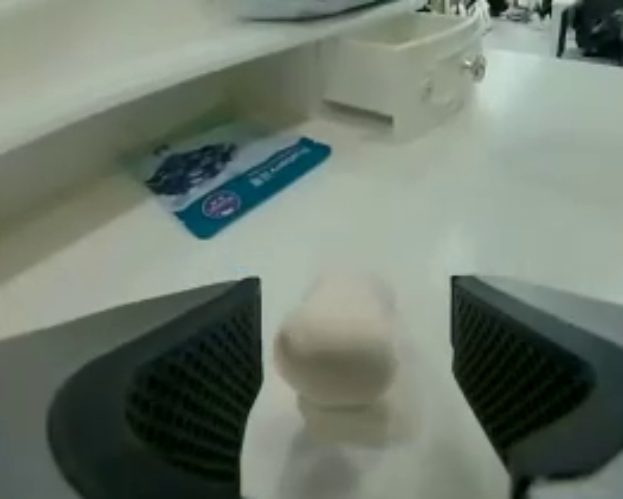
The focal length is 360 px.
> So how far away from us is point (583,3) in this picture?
109.3 cm
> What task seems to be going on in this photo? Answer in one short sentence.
A gripper seems to be reaching to pick up a small pale object from a white surface.
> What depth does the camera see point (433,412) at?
12.8 cm
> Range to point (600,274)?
14.5 cm
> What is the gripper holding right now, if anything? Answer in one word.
Nothing
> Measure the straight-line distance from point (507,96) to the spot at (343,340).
29.9 cm
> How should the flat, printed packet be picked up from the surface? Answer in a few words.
Lift it by an edge
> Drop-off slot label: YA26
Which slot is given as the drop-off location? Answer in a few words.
Slot YA26
